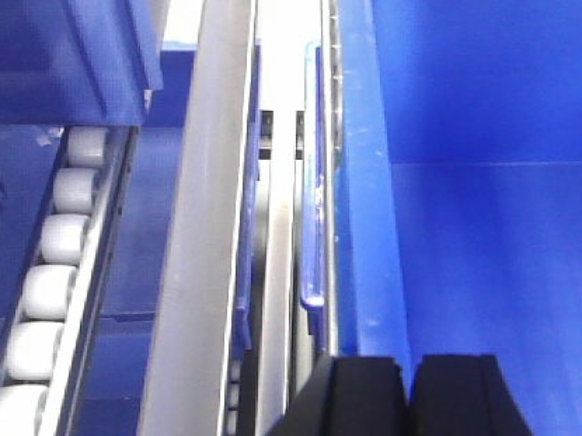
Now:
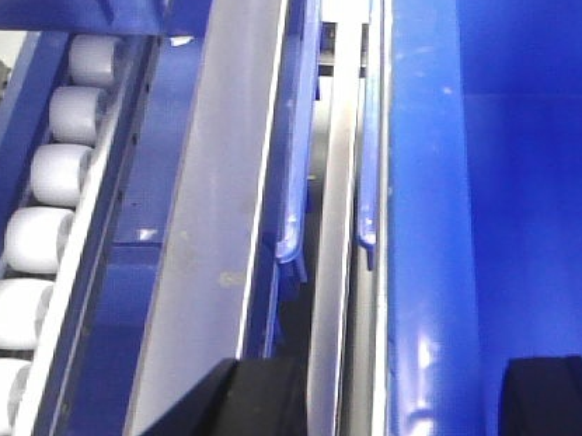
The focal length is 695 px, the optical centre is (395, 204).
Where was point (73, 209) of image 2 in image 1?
[76, 266]
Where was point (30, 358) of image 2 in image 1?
[48, 385]
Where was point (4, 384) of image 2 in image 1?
[30, 405]
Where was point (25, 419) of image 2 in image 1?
[48, 432]
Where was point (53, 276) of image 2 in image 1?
[63, 320]
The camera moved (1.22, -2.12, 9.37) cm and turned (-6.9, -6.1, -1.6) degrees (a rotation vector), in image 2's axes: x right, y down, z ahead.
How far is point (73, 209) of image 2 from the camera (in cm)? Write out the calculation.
In image 1: (76, 266)
Lens distortion: small
Without the rotation = (76, 266) rotated by (6.9, 6.1, 1.6) degrees = (162, 174)
Disparity in x = 162 - 73 = 89 px
Pixels from centre = 162 - 395 = -233 px
Depth = (focal length * move right - pixels from centre * move ahead) / disparity = (695 * 1.22 - (-233) * 9.37) / 89 = (847.9 - (-2183.21)) / 89 = 3031.11 / 89 = 34.1 cm
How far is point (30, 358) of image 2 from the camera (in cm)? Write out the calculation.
In image 1: (48, 385)
Lens distortion: small
Without the rotation = (48, 385) rotated by (6.9, 6.1, 1.6) degrees = (139, 284)
Disparity in x = 139 - 30 = 109 px
Pixels from centre = 139 - 395 = -256 px
Depth = (focal length * move right - pixels from centre * move ahead) / disparity = (695 * 1.22 - (-256) * 9.37) / 109 = (847.9 - (-2398.72)) / 109 = 3246.62 / 109 = 29.8 cm
